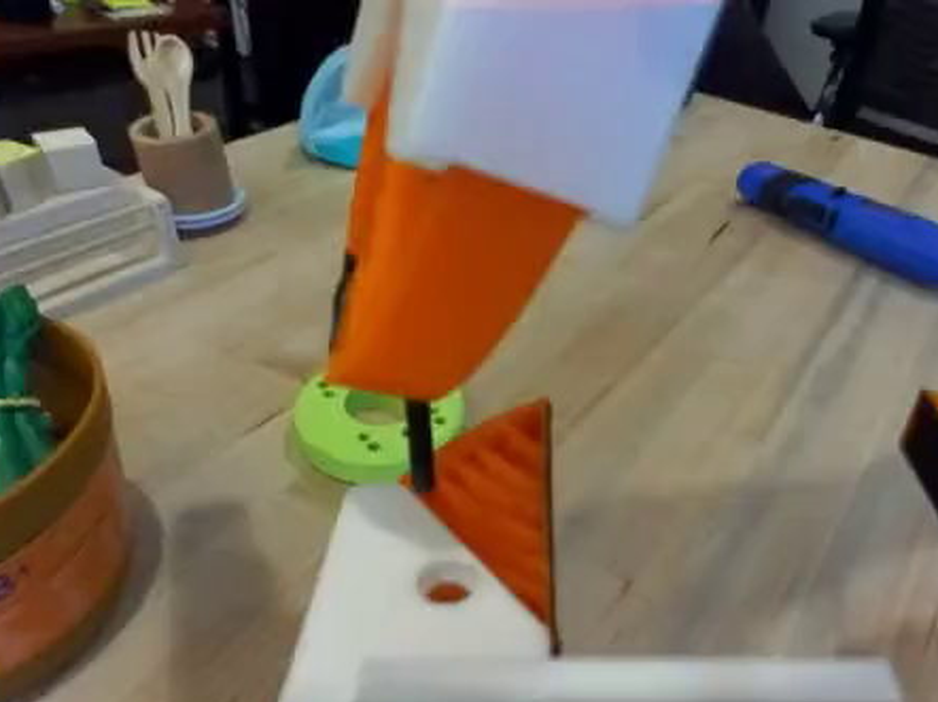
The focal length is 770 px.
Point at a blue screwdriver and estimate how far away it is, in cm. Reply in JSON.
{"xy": [896, 240], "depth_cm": 59.1}
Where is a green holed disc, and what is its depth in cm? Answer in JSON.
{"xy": [349, 420], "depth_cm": 39.3}
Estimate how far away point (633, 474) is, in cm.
41.0
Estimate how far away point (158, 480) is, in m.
0.376
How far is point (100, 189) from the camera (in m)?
0.491
